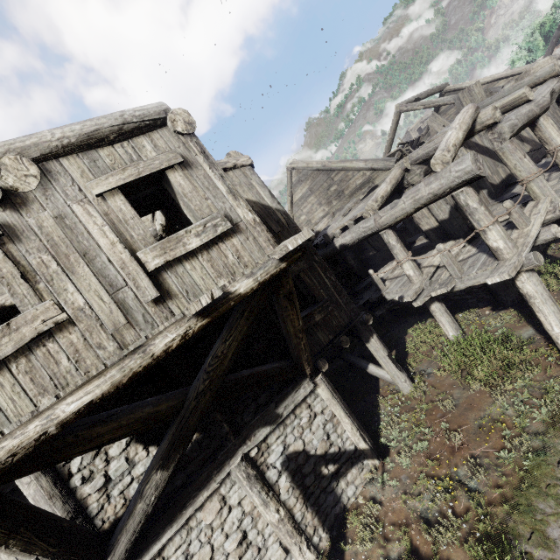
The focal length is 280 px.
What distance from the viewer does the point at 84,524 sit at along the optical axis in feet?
14.7

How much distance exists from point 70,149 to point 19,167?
0.61 m

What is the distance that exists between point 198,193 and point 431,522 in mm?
7060

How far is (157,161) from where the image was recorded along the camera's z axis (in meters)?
4.06

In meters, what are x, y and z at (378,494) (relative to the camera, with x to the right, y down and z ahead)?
(2.18, 4.75, 6.19)

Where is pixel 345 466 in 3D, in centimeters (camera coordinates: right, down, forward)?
(151, 433, 649)

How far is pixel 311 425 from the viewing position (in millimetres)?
6383

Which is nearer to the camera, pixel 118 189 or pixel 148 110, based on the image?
pixel 118 189

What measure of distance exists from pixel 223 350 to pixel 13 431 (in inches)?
97.0

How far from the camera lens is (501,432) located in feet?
18.6

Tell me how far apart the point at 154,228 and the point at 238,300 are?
5633mm

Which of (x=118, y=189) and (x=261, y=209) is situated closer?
(x=118, y=189)

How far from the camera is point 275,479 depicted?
5824 millimetres

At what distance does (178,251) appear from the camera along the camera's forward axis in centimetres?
388

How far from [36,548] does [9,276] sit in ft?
10.8

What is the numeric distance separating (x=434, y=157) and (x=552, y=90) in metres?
5.76

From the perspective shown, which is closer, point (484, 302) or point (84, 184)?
point (84, 184)

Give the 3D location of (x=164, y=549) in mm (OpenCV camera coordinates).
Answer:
(-2004, 4666, 4840)

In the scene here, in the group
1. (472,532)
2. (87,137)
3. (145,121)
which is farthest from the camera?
(472,532)

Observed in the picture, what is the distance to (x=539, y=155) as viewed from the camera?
11.6 m

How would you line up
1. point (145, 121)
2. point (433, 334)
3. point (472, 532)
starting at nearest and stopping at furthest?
point (145, 121) → point (472, 532) → point (433, 334)

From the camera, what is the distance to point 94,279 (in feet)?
11.3

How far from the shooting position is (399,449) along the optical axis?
681cm
